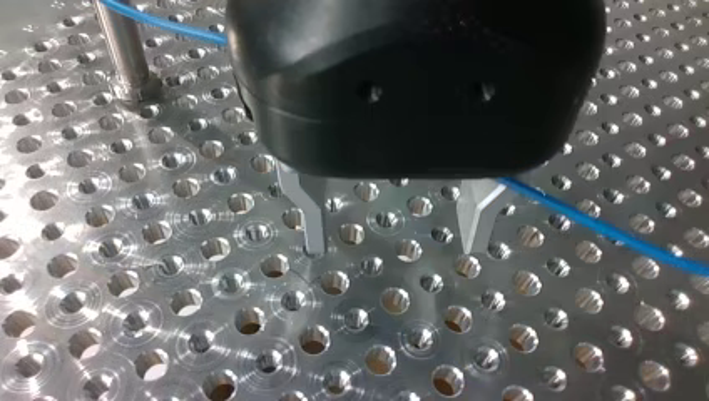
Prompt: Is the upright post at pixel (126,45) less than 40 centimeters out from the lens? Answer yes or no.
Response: Yes.

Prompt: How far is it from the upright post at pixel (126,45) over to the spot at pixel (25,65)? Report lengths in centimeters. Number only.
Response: 5.8

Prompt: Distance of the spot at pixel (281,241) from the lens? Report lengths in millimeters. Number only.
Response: 169

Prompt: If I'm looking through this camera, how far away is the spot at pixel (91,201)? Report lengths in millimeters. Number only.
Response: 172

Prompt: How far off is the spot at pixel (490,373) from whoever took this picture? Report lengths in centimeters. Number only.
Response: 14.9

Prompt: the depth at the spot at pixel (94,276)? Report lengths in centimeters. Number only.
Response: 15.5

